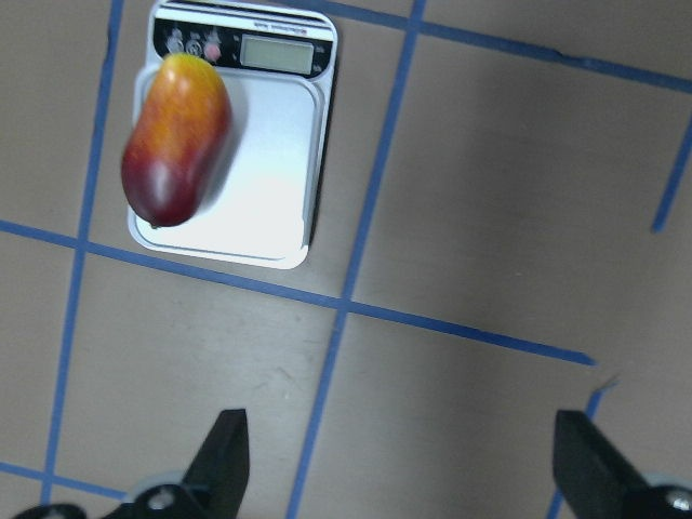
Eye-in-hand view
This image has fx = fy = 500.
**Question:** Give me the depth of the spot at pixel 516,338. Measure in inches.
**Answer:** ~17.4in

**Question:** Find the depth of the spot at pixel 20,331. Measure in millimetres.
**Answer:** ~455mm

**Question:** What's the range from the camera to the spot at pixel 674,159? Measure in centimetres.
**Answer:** ~41.1cm

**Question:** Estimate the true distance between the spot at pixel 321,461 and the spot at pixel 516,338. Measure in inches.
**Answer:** ~8.3in

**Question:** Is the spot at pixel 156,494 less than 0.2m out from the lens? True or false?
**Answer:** True

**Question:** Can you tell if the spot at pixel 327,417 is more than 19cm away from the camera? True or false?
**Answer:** True

